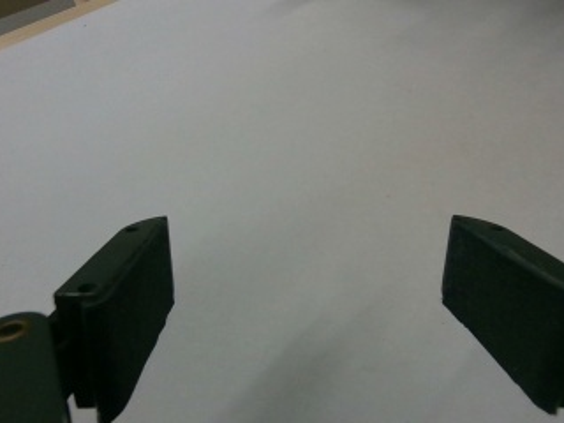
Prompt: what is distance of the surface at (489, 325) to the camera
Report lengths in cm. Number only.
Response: 8

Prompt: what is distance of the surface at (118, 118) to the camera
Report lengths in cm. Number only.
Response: 26

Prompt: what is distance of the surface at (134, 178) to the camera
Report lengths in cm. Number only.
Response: 22

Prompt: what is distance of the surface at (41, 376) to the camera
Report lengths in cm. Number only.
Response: 5

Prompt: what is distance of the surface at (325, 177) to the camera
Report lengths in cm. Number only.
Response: 21

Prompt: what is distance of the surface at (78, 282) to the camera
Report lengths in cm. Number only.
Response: 7

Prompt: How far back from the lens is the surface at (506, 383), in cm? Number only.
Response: 14

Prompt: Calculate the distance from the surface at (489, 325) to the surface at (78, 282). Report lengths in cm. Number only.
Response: 8

